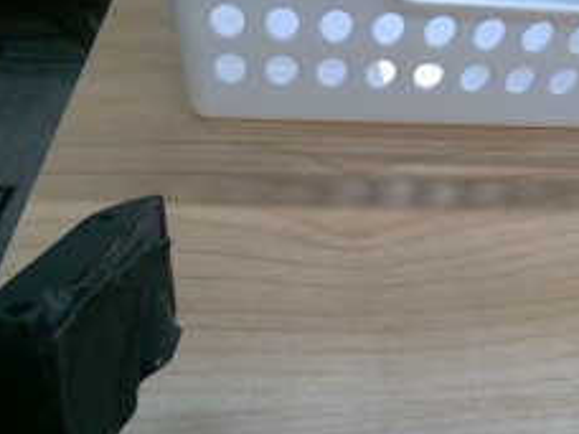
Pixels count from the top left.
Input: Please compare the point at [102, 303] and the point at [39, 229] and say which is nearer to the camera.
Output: The point at [102, 303], I think.
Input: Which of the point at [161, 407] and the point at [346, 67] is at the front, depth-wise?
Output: The point at [161, 407] is closer.
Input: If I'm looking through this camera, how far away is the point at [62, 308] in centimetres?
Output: 6.9 cm, roughly.
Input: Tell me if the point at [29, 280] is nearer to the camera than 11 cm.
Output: yes
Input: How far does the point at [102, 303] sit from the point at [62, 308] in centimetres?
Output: Roughly 0.7 cm.
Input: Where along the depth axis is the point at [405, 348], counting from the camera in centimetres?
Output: 14.0 cm.
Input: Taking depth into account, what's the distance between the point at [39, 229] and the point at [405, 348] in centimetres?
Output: Close to 10.7 cm.
